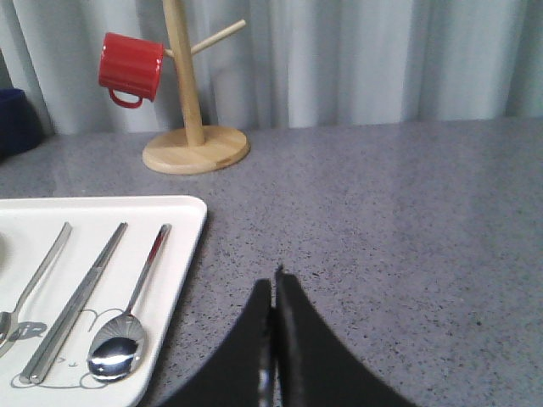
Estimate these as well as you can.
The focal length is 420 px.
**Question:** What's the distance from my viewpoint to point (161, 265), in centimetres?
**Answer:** 37.9 cm.

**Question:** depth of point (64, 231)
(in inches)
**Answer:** 16.7 in.

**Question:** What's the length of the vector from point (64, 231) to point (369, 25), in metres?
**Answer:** 0.473 m.

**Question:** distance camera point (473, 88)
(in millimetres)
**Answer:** 628 mm.

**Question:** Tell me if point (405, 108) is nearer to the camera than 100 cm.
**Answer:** Yes.

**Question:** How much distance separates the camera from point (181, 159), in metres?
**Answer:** 0.550 m.

